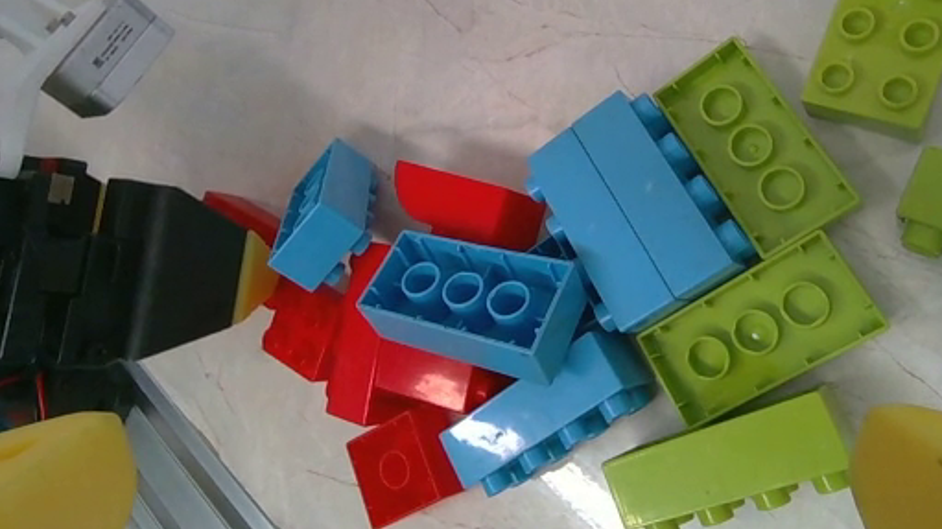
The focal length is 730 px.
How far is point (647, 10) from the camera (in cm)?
25.8
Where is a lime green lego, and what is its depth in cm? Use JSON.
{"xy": [878, 70], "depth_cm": 20.0}
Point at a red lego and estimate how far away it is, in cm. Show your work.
Position in the image: (402, 467)
Edges: (387, 422), (425, 506)
Span in pixels = √((425 - 387)² + (506 - 422)²) = 92 px
Physical span ≈ 3.0 cm
Distance = focal length · physical span / span in pixels = 730 · 3.0 / 92 = 23.8 cm
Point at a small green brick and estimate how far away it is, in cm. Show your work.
Position in the image: (800, 308)
Edges: (660, 383), (854, 278)
Span in pixels = √((854 - 660)² + (383 - 278)²) = 221 px
Physical span ≈ 6.3 cm
Distance = focal length · physical span / span in pixels = 730 · 6.3 / 221 = 20.8 cm
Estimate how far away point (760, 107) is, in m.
0.22
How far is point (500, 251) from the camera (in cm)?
22.3
